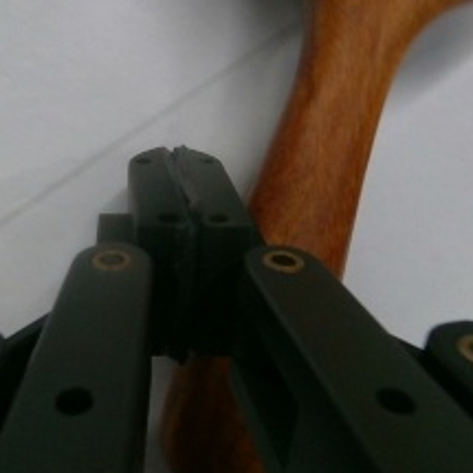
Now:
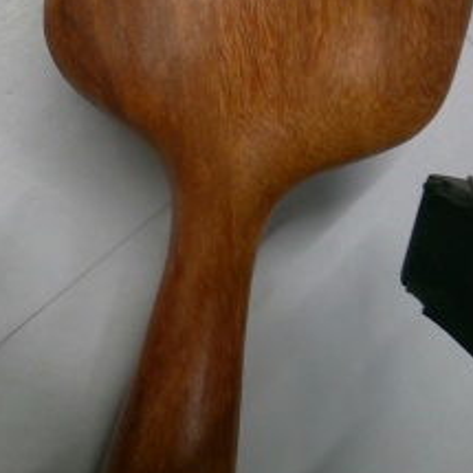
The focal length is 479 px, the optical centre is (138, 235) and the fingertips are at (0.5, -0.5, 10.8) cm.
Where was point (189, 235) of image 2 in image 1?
[329, 54]
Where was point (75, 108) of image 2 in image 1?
out of view
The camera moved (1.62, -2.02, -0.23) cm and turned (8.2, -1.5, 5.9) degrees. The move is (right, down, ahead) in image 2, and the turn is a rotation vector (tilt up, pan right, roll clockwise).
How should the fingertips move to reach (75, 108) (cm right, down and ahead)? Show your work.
In image 1: out of view, so can't triangulate
Estimated depth ~ 11.9 cm
Right of the camera = (x - centre x) * depth / focal length = (75 - 138) * 11.9 / 479 = -1.6 cm
Down from the camera = (y - centre y) * depth / focal length = (108 - 235) * 11.9 / 479 = -3.2 cm
Offset = (right, down, depth) - fingertips = (-1.6, -3.2, 11.9) - (0.5, -0.5, 10.8) = (-2.1, -2.7, 1.1) cm
Would the fingertips close on that exact spot? no
